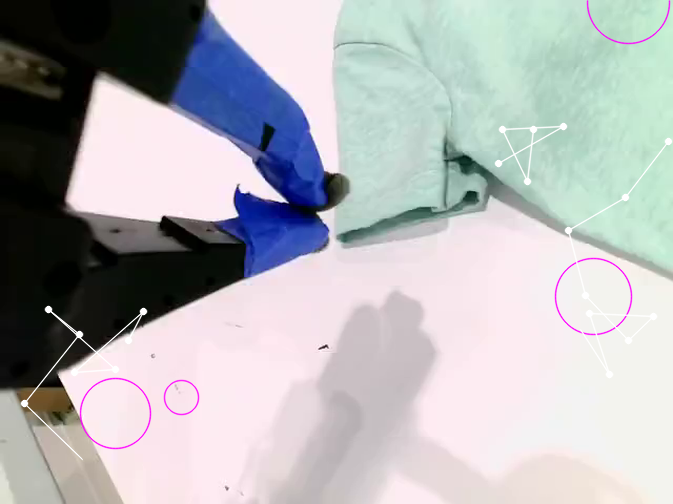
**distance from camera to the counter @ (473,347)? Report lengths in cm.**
15.2 centimeters.

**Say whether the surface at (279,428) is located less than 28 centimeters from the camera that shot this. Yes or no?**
Yes.

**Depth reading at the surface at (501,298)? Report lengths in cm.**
14.9 centimeters.

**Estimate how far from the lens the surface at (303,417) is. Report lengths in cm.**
18.0 centimeters.

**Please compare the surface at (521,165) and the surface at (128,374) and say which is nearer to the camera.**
The surface at (521,165).

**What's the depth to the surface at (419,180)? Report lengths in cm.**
15.8 centimeters.

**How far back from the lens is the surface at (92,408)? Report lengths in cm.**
25.2 centimeters.

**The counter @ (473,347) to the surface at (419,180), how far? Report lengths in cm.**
6.6 centimeters.

